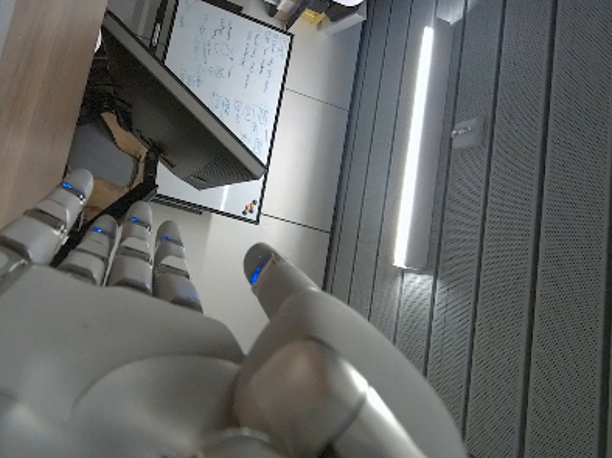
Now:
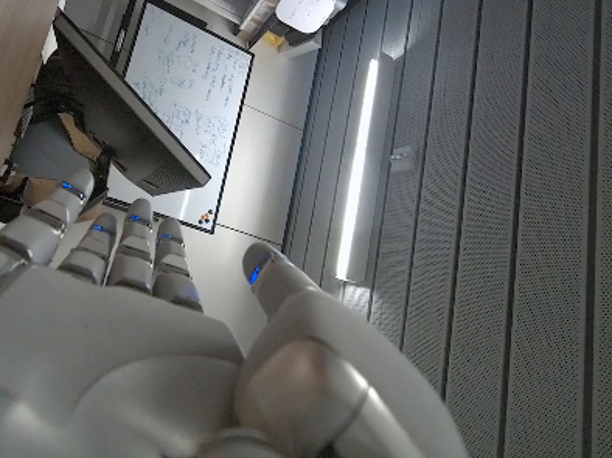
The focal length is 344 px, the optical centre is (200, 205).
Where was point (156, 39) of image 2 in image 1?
[191, 29]
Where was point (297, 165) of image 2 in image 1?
[343, 147]
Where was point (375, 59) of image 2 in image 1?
[429, 26]
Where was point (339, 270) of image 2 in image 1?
[397, 257]
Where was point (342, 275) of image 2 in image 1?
[400, 262]
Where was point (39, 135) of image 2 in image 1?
[84, 137]
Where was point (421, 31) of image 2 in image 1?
out of view
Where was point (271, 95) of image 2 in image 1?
[312, 76]
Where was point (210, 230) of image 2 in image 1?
[255, 221]
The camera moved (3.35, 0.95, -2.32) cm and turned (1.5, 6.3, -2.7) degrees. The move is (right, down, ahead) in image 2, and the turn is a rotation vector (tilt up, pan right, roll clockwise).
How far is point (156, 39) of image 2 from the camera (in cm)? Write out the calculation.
In image 1: (191, 29)
Lens distortion: small, but non-square pixels can throw off triangulation
Depth ≈ 213.8 cm
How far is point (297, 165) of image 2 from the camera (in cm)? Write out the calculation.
In image 1: (343, 147)
Lens distortion: small
Corrected for the turn = (343, 147) rotated by (-1.5, -6.3, 2.7) degrees = (302, 164)
Parallax in x = 302 − 297 = 5 px, too small to triangulate
Depth ≈ 269.3 cm
